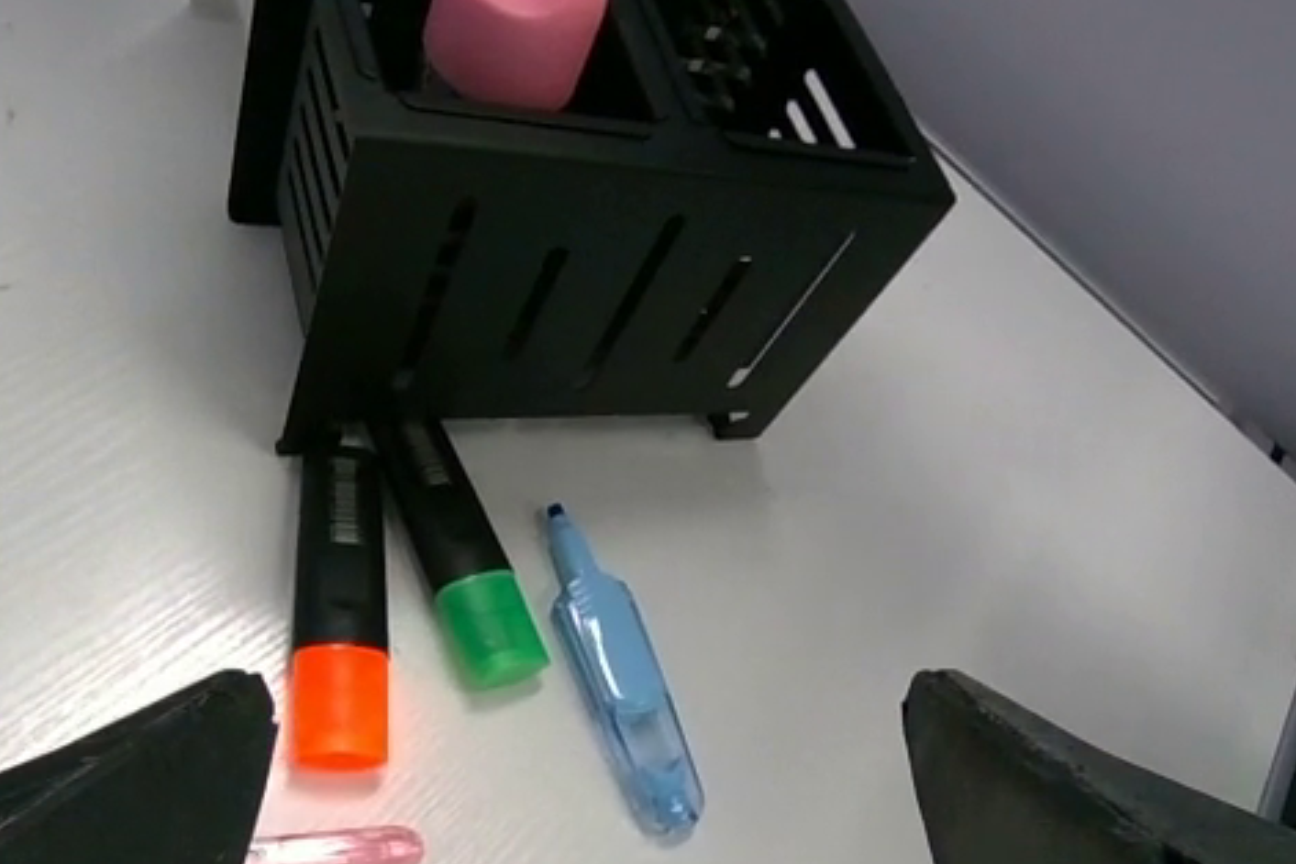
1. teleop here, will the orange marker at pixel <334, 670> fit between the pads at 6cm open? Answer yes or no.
yes
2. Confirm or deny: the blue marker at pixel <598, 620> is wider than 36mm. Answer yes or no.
no
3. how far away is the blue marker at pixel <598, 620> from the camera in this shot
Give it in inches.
around 14in
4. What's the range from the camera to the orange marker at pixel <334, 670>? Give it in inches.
around 12in
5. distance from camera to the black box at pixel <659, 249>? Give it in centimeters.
around 31cm
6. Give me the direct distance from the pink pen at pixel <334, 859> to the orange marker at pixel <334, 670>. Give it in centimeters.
around 5cm
